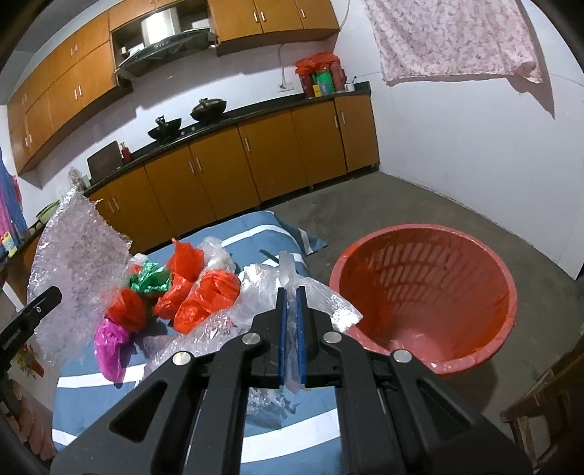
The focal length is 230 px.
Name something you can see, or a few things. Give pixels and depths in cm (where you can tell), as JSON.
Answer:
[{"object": "red basket", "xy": [420, 292], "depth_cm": 39.8}, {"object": "green bag", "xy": [152, 280], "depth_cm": 30.8}, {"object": "clear plastic bag", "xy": [288, 278]}]

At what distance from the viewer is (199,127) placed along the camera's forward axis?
153.8cm

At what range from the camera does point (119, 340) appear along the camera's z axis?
0.793ft

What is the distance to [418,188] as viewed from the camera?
4.976ft

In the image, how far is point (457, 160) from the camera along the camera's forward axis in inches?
42.65

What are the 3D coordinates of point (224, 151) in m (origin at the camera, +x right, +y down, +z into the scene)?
(-0.486, -0.626, 1.493)

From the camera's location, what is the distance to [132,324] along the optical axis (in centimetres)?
25.4

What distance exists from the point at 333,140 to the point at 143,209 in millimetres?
1614

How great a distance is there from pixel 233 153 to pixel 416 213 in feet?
4.328

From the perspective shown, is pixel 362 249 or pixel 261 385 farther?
pixel 362 249

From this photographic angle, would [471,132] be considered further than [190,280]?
Yes

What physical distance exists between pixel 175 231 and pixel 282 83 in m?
1.679

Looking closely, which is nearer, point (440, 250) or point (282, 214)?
point (440, 250)

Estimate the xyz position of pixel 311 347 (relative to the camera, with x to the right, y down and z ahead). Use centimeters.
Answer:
(0.7, 4.0, 7.5)

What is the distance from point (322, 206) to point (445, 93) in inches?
46.73

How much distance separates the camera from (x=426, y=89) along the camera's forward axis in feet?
3.379

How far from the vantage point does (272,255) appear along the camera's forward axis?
385 mm

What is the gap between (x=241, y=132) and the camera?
147.1 cm
